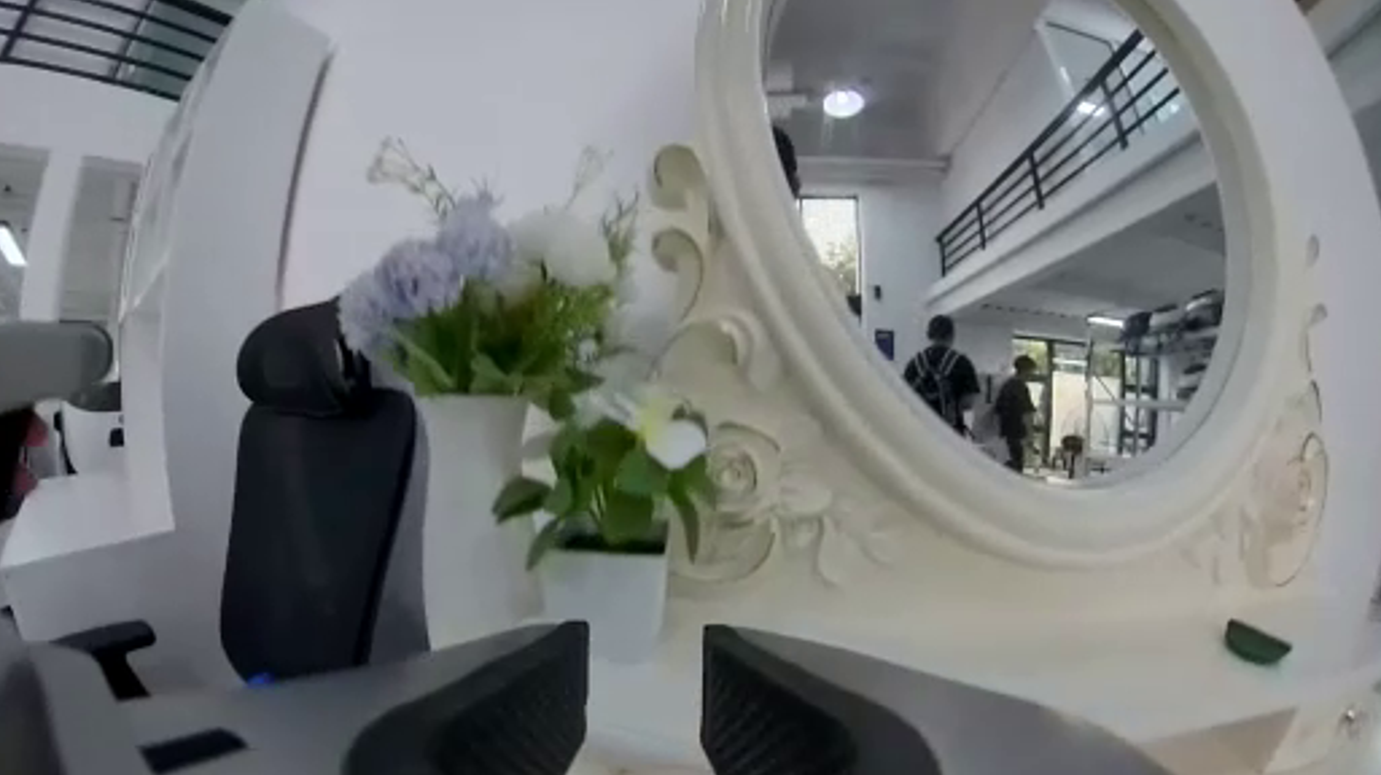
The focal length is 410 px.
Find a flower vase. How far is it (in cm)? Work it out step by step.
Pixel: (617, 593)
Edge pixels: (545, 602), (664, 608)
Span in pixels = √((664 − 545)² + (608 − 602)²) = 119 px
Physical span ≈ 6.1 cm
Distance = focal length × physical span ÷ span in pixels = 410 × 6.1 ÷ 119 = 21.0 cm
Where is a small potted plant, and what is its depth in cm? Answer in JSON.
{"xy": [631, 472], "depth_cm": 17.3}
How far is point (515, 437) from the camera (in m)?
0.26
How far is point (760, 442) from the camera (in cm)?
25.0
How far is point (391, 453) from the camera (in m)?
0.39
